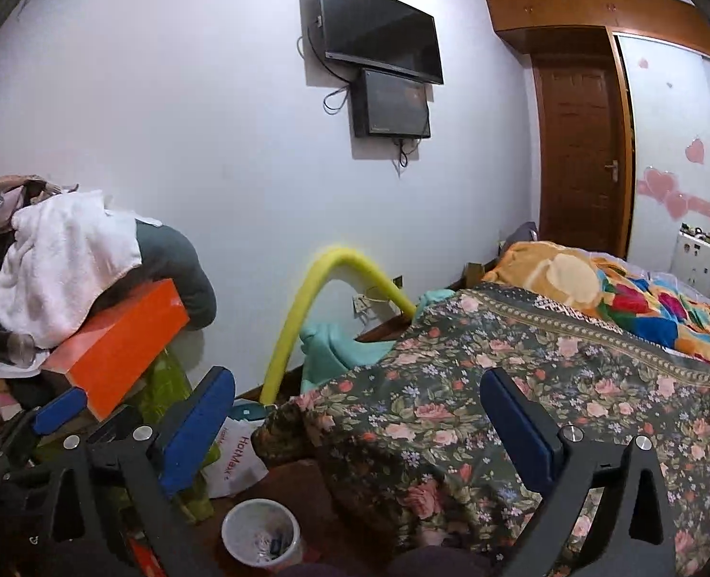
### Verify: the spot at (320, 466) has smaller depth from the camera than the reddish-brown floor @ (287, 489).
yes

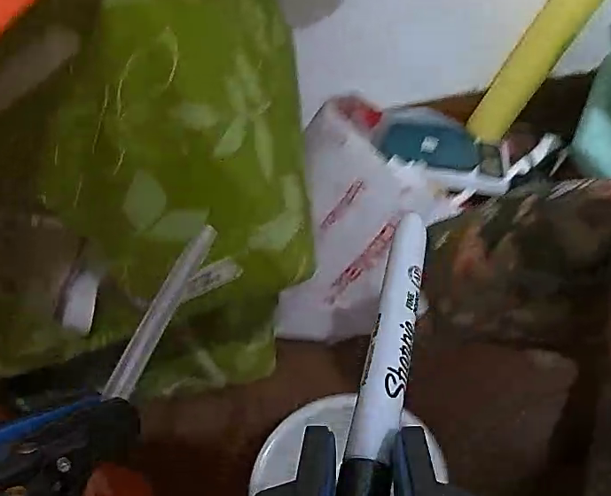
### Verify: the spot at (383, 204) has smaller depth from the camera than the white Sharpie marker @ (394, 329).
no

